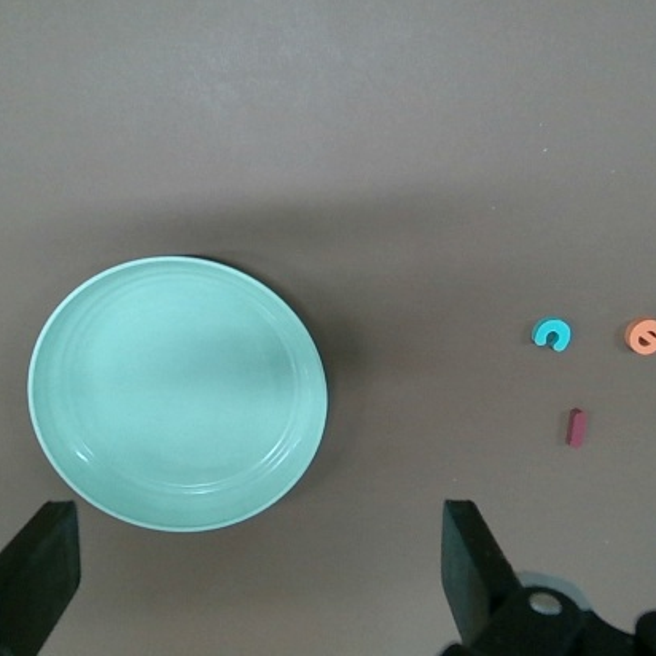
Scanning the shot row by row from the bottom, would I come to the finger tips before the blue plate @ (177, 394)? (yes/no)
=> Yes
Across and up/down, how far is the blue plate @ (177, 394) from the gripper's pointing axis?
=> 7.6 cm to the left; 4.0 cm down
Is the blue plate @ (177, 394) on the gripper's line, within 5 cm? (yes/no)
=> No
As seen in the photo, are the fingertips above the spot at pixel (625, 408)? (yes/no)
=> No
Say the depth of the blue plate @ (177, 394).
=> Roughly 43.0 cm
